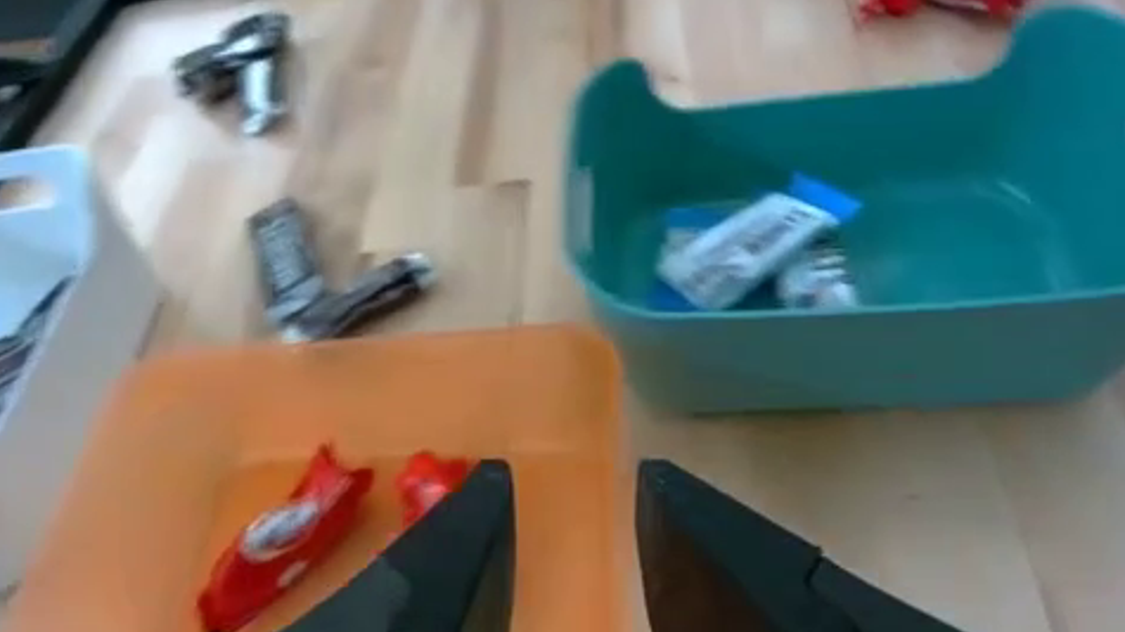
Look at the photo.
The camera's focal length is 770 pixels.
In the real scene, the teal tray at <1029, 254> and the red candy at <297, 531> are separated by 30.7 cm, point to point.
The width of the red candy at <297, 531> is 2.7 cm.
The overall length of the red candy at <297, 531> works out to 7.3 cm.
The range from the camera to the teal tray at <1029, 254> is 30.8 cm.
The orange tray at <219, 420> has a depth from the camera of 30.6 cm.
